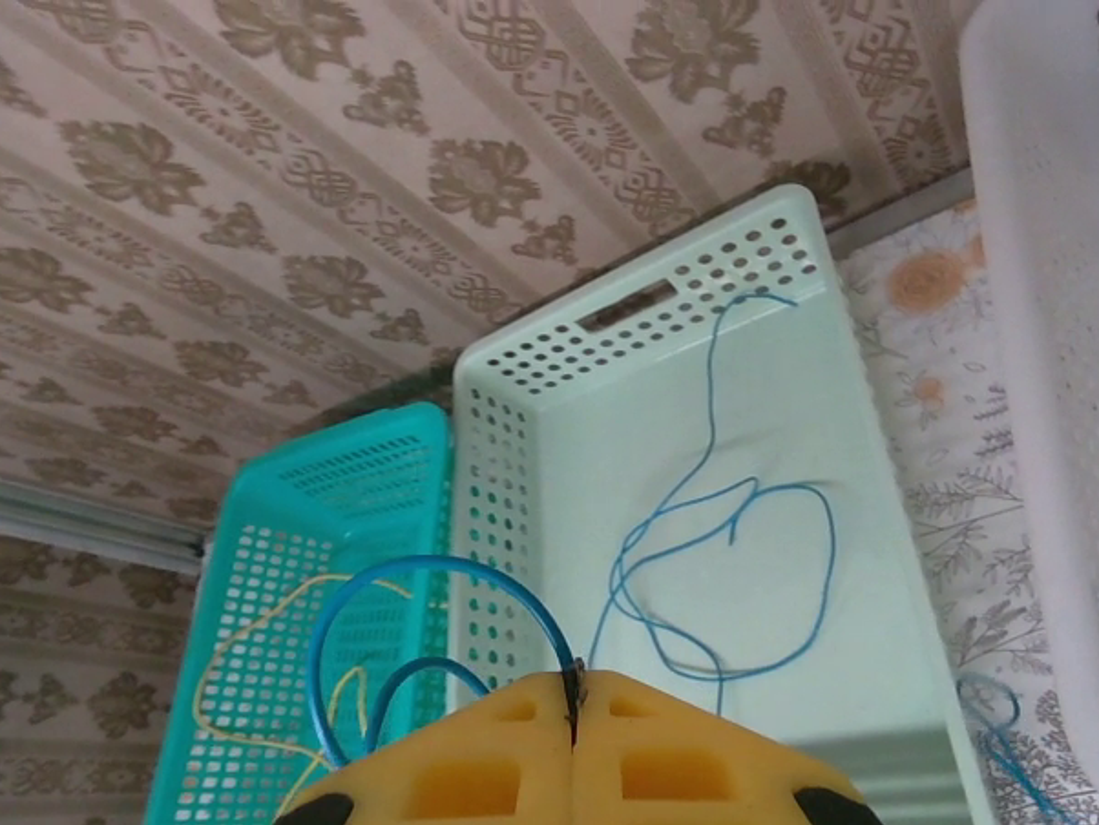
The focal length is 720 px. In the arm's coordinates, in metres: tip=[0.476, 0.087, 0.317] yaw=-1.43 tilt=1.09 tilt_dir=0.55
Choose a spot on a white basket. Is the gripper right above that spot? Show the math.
White basket: at (1050, 68)
Spot straight below the gripper: (995, 784)
Offset right in the picture ≈ 0.117 m
Offset up in the picture ≈ 0.280 m
Picture right, in the arm's axes = (cos(yaw), sin(yaw)) = (cos(-1.43), sin(-1.43)) = (0.140, -0.990)
Picture up, in the arm's axes = (-sin(yaw), cos(yaw)) = (0.990, 0.140)
Move = offset right × picture right + offset up × picture up = 0.117 × (0.140, -0.990) + 0.280 × (0.990, 0.140) = (0.294, -0.077) m
Target = tip + move = (0.476, 0.087) + (0.294, -0.077) = (0.770, 0.010) m
Distance to move = √(0.294² + (-0.077)²) = 0.304 m
Lined up (within 0.02 m)? 0.304 ≥ 0.02, so no
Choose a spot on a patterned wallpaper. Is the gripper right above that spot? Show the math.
Patterned wallpaper: at (258, 210)
Spot straight below the gripper: (995, 784)
Offset right in the picture ≈ -0.270 m
Offset up in the picture ≈ 0.317 m
Picture right, in the arm's axes = (cos(yaw), sin(yaw)) = (cos(-1.43), sin(-1.43)) = (0.140, -0.990)
Picture up, in the arm's axes = (-sin(yaw), cos(yaw)) = (0.990, 0.140)
Move = offset right × picture right + offset up × picture up = -0.270 × (0.140, -0.990) + 0.317 × (0.990, 0.140) = (0.276, 0.312) m
Target = tip + move = (0.476, 0.087) + (0.276, 0.312) = (0.752, 0.399) m
Distance to move = √(0.276² + 0.312²) = 0.417 m
Lined up (within 0.02 m)? 0.417 ≥ 0.02, so no
